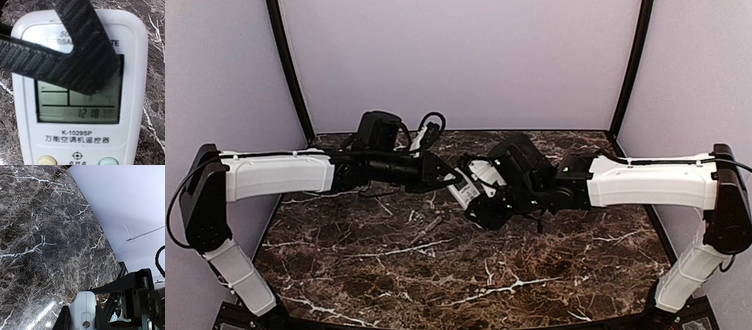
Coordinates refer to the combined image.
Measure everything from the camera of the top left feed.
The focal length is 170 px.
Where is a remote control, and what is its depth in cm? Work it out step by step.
Pixel: (78, 143)
Edges: (16, 113), (141, 113)
Span in the image = 141 - 16 = 125 px
Physical span ≈ 4.8 cm
Depth = focal length × physical span / span in the image = 170 × 4.8 / 125 = 6.5 cm
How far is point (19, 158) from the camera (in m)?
0.236
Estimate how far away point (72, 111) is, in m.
0.060
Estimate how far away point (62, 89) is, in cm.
5.9
